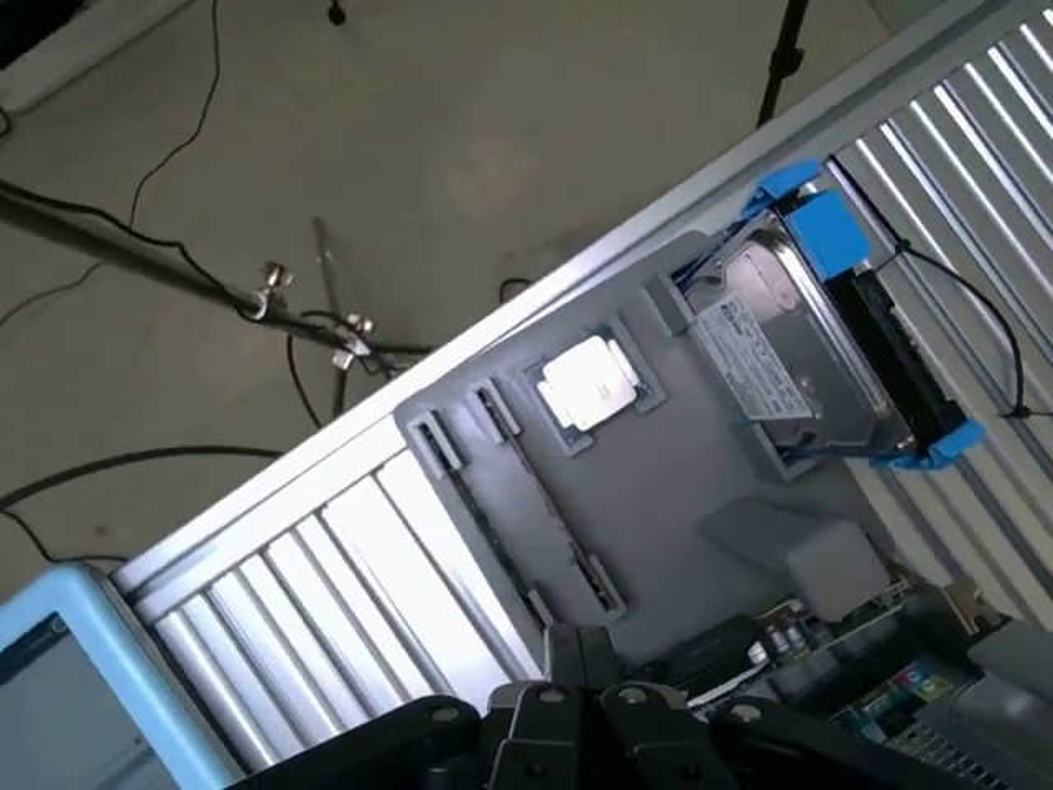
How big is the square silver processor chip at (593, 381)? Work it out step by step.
Actual size ≈ 5.0 cm
Endpoints: (550, 408), (627, 360)
Apparent size = √((627 - 550)² + (408 - 360)²) = 91 px
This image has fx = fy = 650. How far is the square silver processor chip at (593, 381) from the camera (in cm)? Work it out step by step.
Depth = focal length · actual size / apparent size = 650 · 5.0 / 91 = 35.7 cm
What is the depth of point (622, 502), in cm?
36.3
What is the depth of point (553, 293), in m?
0.376
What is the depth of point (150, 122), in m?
1.232
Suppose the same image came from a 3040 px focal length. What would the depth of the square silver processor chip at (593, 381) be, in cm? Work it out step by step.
Depth = focal length · actual size / apparent size = 3040 · 5.0 / 91 = 167.0 cm
